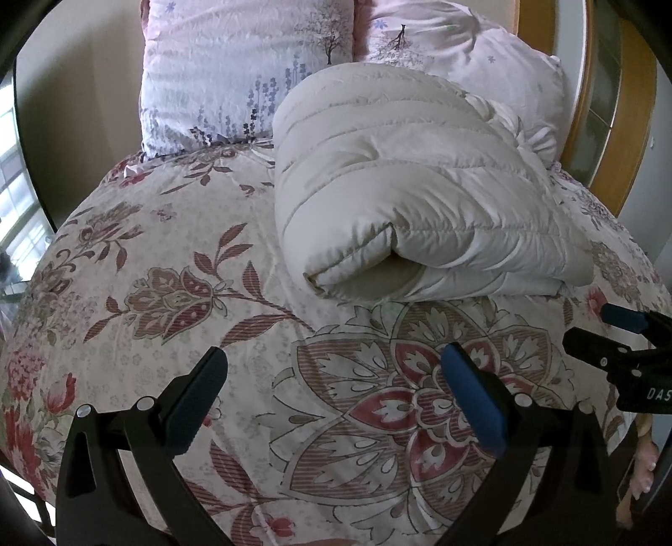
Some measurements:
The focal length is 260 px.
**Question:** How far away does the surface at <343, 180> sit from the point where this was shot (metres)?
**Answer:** ~0.120 m

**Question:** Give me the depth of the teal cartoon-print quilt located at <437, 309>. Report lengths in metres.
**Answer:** I can't answer that: there isn't a teal cartoon-print quilt in the photo.

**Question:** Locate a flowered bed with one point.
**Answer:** <177, 252>

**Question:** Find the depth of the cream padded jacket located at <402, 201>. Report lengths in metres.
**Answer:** ~0.103 m

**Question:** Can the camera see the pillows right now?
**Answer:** yes

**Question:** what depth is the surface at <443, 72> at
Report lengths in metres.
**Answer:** ~0.315 m

